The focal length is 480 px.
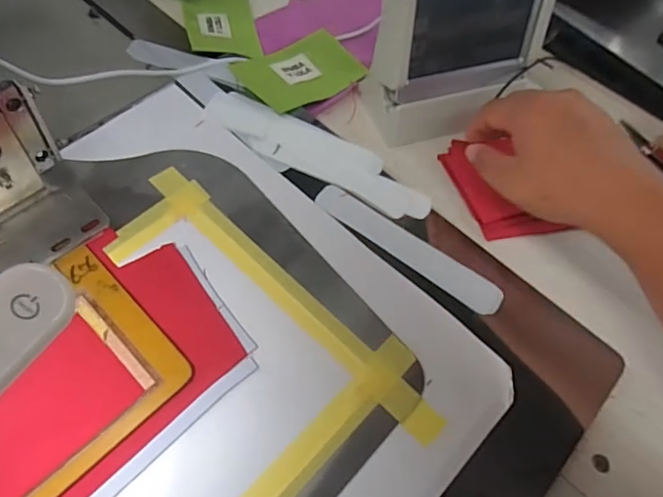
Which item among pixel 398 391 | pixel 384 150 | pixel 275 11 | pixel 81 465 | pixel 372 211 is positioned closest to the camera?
pixel 81 465

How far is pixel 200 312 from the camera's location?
348 mm

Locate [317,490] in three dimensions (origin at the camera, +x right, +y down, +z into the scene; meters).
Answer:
(-0.009, 0.154, 0.309)

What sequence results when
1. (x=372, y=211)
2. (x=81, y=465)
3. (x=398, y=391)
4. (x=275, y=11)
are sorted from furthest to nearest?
(x=275, y=11) > (x=372, y=211) > (x=398, y=391) > (x=81, y=465)

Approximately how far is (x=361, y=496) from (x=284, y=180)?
25.2 centimetres

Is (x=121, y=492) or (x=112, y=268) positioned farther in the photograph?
(x=112, y=268)

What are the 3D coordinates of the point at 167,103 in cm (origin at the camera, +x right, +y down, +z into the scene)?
(-15.5, -13.8, 44.7)

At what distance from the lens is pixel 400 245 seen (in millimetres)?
408

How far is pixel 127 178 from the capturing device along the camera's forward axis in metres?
0.393

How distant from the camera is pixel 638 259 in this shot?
339mm

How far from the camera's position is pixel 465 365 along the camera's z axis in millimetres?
356

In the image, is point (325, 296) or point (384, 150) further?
point (384, 150)

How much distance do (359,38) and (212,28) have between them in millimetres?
165

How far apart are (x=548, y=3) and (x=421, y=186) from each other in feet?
0.642

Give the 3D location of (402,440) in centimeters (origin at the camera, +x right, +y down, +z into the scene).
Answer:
(4.7, 12.9, 33.1)

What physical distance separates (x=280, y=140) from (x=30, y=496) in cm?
32.8

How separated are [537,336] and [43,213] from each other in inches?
17.05

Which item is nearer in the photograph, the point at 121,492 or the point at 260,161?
the point at 121,492

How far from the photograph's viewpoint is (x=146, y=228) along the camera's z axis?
379 millimetres

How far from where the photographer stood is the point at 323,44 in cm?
53.3

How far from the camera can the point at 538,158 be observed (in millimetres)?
356

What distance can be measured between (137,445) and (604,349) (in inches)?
13.88

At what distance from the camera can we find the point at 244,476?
31.6 cm
